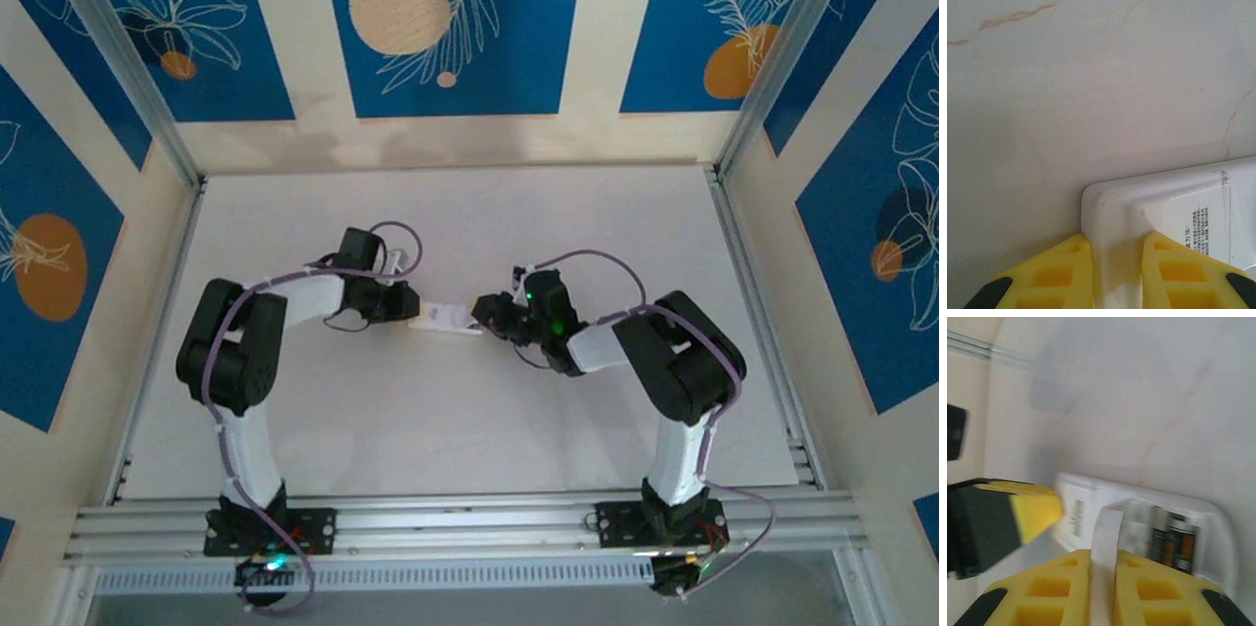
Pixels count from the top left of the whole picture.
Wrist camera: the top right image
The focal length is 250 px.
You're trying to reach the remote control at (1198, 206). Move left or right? Should be right.
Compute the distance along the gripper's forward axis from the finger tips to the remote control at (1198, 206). Something like 0.6 in.
